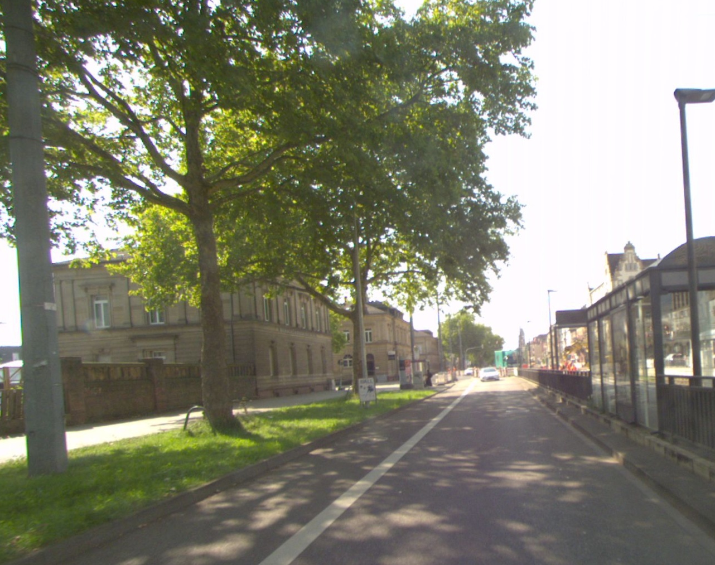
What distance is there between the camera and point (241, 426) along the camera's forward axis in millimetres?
13996

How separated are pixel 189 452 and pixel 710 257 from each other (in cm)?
1060

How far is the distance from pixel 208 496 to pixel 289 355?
3423 cm

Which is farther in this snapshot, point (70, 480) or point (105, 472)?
point (105, 472)

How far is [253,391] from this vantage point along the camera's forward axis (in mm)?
34841

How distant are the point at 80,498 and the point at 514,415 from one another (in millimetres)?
11711

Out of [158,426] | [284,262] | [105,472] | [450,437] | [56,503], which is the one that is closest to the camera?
[56,503]

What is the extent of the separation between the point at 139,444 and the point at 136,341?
2524 cm

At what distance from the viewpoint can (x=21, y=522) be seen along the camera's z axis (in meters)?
6.52

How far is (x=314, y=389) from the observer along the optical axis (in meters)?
44.8

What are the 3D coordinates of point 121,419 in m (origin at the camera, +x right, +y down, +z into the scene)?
(-9.32, 5.87, 23.82)

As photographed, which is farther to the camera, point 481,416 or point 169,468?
point 481,416

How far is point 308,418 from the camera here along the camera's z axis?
18.1m

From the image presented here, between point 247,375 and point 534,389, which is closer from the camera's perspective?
point 534,389

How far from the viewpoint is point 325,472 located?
27.6 ft

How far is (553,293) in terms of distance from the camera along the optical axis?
867 inches

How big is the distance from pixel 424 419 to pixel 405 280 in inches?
803

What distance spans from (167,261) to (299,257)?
5276mm

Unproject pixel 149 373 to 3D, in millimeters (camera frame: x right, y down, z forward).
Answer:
(-8989, 4393, 26251)

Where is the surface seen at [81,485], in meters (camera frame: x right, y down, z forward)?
(-4.01, 3.13, 8.67)

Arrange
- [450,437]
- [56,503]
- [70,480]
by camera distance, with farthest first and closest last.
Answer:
[450,437] → [70,480] → [56,503]

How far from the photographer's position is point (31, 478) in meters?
9.34

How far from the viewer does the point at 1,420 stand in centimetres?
1915
